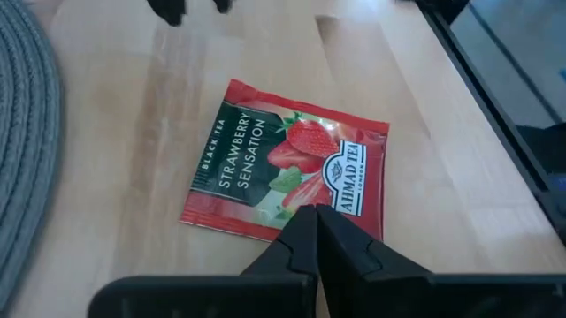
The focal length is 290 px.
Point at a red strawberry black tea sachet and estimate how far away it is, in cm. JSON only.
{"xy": [294, 155], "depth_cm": 13.5}
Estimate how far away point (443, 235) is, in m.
0.140
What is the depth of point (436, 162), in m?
0.163
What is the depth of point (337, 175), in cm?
13.4
